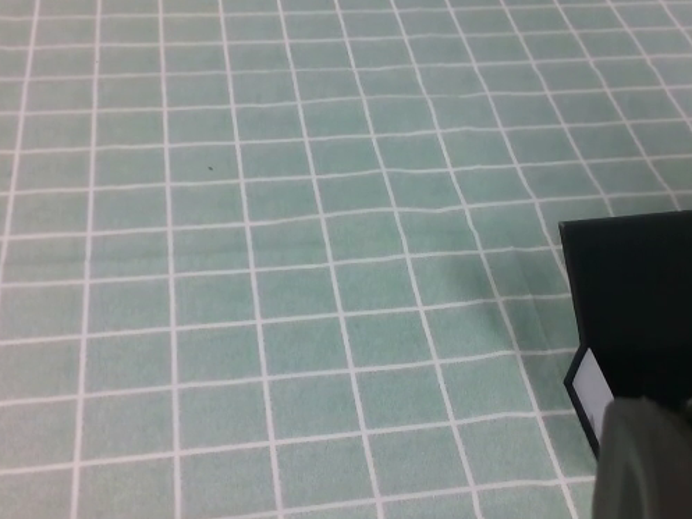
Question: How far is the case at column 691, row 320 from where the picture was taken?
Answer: 17.4 inches.

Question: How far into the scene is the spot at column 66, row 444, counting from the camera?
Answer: 16.5 inches.

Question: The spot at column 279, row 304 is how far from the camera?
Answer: 19.2 inches.

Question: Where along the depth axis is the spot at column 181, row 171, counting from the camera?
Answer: 22.2 inches.

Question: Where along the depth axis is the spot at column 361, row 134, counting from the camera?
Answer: 23.7 inches.

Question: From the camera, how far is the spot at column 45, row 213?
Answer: 20.8 inches.

